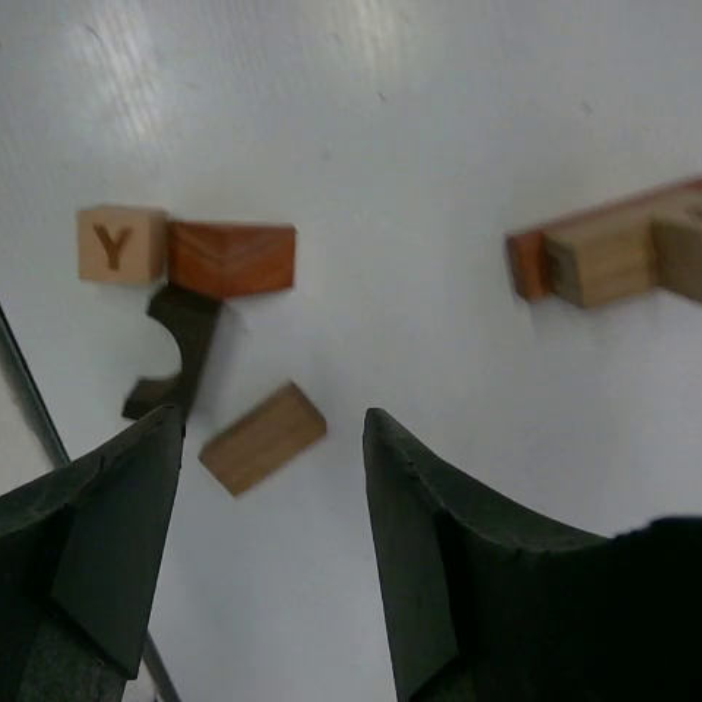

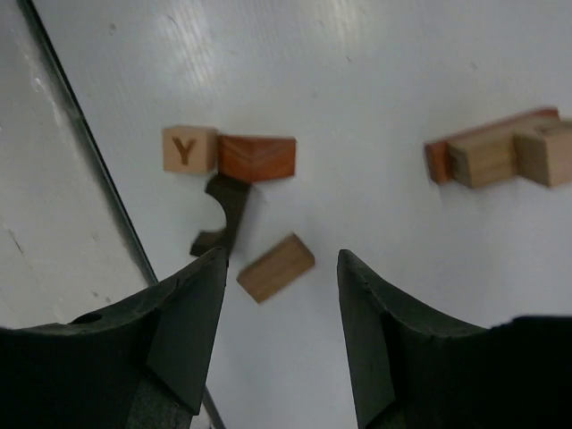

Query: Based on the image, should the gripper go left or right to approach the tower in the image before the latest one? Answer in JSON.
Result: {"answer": "right"}
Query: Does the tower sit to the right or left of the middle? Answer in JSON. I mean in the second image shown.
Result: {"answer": "right"}
